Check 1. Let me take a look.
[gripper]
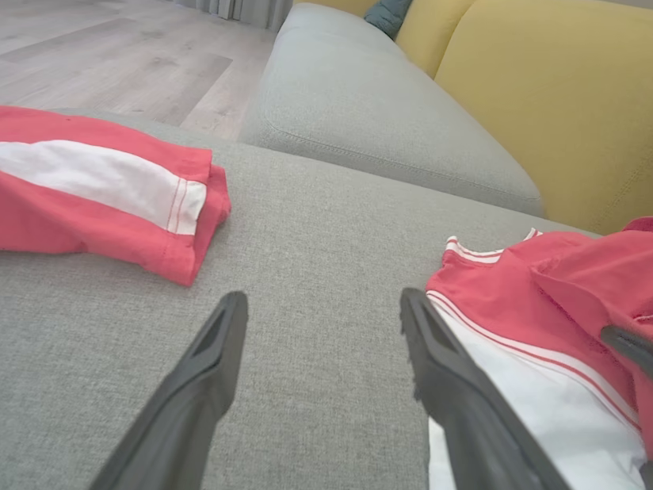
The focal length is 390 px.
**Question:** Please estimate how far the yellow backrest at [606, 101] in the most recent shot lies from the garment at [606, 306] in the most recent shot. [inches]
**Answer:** Approximately 25.2 inches

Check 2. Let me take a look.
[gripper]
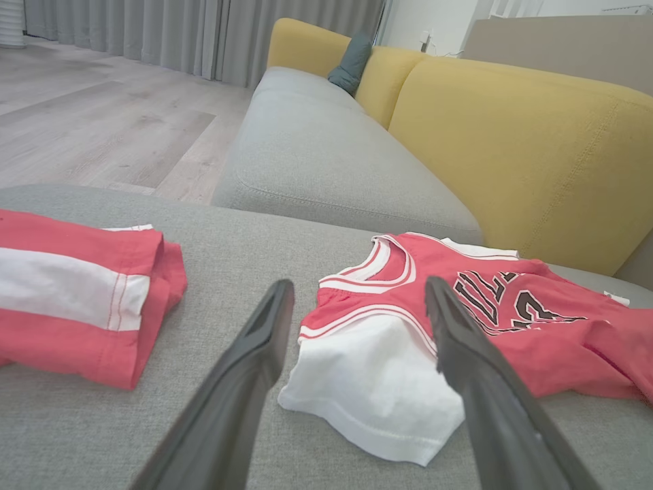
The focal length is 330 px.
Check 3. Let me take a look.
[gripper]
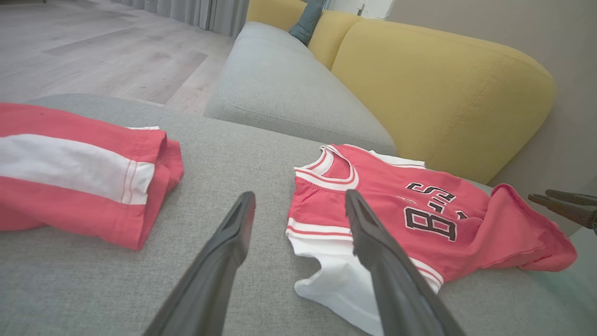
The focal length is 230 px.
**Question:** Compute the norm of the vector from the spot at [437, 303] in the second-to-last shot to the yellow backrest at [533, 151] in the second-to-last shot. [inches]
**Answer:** Approximately 28.8 inches

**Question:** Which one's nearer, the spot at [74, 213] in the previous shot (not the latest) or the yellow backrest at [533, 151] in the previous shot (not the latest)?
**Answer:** The spot at [74, 213] in the previous shot (not the latest)

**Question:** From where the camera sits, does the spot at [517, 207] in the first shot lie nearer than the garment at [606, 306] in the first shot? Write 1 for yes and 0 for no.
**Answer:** 0

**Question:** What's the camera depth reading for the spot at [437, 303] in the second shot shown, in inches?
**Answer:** Approximately 3.5 inches

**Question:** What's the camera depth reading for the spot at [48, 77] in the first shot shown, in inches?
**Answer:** Approximately 53.0 inches

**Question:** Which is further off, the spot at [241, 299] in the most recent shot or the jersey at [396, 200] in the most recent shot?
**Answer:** The jersey at [396, 200] in the most recent shot

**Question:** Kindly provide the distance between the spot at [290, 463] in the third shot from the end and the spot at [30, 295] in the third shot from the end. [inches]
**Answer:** Approximately 6.2 inches

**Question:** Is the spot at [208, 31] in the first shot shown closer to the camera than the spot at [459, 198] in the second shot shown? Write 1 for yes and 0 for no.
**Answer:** 0

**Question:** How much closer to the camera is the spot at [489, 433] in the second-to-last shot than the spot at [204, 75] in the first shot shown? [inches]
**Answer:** 70.1 inches

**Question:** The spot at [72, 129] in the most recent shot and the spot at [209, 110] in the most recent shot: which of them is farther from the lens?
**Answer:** The spot at [209, 110] in the most recent shot

